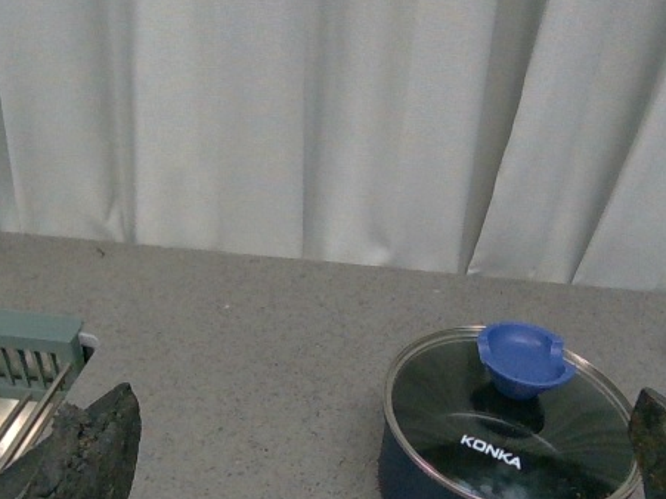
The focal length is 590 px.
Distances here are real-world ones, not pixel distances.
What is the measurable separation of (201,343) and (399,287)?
0.24m

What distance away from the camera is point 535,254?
2.269 ft

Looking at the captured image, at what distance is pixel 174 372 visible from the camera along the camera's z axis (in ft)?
1.72

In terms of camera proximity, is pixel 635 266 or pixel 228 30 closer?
pixel 228 30

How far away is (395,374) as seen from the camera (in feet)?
1.34

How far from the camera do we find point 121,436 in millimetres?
87

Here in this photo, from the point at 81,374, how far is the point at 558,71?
0.53 meters

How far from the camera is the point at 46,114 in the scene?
64.2 cm

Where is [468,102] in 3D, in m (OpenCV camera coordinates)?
(0.135, -0.145, 0.602)

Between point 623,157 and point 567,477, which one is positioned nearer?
point 567,477

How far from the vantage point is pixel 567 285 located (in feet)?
2.32

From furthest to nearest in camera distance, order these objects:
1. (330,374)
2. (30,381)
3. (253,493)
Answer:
(30,381), (330,374), (253,493)

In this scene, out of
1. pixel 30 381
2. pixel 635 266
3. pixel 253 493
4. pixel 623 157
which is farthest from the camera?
pixel 635 266

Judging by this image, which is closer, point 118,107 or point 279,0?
point 279,0

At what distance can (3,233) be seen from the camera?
0.72 metres

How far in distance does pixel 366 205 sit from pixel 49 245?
0.38 meters

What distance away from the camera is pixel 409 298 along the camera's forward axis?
2.154ft

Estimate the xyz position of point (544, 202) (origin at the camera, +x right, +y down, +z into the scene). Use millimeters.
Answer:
(231, -50, 654)

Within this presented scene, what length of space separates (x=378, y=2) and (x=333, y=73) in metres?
0.08

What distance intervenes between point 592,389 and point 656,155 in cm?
31.1

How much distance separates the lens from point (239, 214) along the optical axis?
2.248ft

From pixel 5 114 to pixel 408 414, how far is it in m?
0.54

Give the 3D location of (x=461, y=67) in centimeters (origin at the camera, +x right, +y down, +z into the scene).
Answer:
(12.4, -17.5, 58.5)
